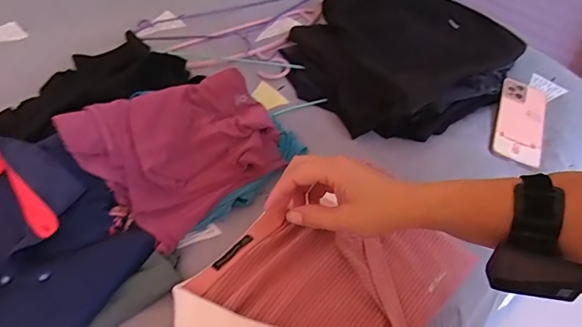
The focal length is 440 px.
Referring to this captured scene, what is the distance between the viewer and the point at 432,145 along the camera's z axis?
2.090 ft

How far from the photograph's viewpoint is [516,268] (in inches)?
12.85

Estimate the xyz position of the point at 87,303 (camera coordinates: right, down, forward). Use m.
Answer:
(-0.205, 0.142, 0.466)

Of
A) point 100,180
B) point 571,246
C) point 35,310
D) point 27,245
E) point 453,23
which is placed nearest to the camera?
point 571,246

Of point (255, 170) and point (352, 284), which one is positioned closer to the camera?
point (352, 284)

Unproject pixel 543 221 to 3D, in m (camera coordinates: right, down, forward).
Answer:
(0.201, 0.046, 0.337)

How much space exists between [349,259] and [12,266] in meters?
0.357

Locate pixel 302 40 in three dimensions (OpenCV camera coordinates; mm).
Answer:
(21, -206, 750)

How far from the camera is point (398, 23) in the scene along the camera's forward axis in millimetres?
767

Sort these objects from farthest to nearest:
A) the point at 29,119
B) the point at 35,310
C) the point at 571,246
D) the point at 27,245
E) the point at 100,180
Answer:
the point at 29,119
the point at 100,180
the point at 27,245
the point at 35,310
the point at 571,246

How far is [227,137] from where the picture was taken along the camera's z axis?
0.575 m

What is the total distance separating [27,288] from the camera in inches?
18.10

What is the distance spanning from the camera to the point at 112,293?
1.575ft

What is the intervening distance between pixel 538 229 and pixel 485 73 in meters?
0.393

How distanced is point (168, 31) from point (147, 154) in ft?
1.186

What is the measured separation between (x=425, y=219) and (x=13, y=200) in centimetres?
46.1

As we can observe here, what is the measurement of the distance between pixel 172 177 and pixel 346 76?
0.292 metres

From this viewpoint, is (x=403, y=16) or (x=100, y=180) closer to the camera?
(x=100, y=180)

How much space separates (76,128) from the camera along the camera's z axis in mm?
547

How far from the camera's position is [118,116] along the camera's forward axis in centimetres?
55.6

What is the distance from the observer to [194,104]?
24.33 inches

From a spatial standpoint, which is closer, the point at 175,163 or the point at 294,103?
the point at 175,163
